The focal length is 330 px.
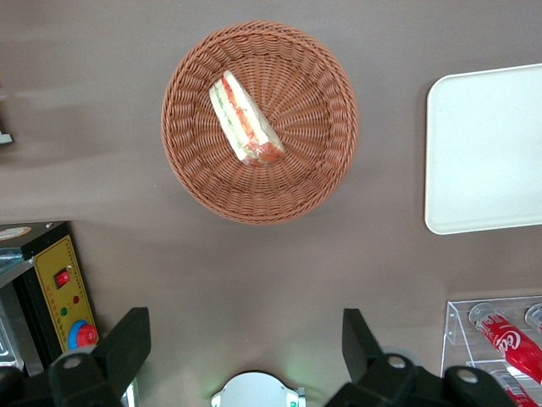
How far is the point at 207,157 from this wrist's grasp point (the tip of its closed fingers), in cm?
41.5

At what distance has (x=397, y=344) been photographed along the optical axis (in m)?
0.666

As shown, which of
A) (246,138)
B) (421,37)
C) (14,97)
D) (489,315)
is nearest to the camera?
(246,138)

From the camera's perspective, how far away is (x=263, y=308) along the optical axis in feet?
2.119

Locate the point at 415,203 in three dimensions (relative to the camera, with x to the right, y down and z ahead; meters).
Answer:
(0.248, -0.007, 0.573)

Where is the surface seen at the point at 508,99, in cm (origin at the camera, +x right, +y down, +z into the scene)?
(37.1, -17.1, 51.5)

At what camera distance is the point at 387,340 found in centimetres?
66.3

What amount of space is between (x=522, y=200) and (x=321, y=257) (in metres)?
0.362

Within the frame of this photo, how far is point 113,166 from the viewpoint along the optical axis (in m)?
0.563

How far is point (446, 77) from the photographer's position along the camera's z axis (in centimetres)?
50.5

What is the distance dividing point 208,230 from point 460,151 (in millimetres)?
451

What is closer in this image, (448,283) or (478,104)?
(478,104)

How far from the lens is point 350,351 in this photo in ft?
0.432

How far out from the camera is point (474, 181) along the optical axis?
0.557 meters

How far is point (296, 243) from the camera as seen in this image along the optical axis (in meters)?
0.601

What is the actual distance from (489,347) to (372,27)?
2.120 feet

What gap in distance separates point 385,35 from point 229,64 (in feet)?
0.785

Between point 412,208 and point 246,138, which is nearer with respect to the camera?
point 246,138

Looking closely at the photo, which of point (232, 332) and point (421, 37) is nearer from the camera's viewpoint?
point (421, 37)

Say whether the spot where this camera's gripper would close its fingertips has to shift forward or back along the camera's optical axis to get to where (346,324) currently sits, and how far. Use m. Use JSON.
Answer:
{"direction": "back", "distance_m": 0.028}

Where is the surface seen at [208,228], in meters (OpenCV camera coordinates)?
(-0.117, 0.037, 0.595)

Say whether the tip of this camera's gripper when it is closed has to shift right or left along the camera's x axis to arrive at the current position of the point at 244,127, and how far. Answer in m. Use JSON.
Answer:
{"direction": "left", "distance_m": 0.026}

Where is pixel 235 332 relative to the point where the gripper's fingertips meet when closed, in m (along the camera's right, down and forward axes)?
(-0.066, 0.201, 0.502)

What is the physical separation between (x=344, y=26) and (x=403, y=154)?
22.2cm

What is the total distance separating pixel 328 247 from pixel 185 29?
0.429 metres

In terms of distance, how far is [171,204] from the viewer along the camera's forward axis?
58.3 cm

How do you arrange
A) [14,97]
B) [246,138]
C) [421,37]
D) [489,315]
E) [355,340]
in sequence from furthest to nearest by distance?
[489,315] > [14,97] > [421,37] > [246,138] > [355,340]
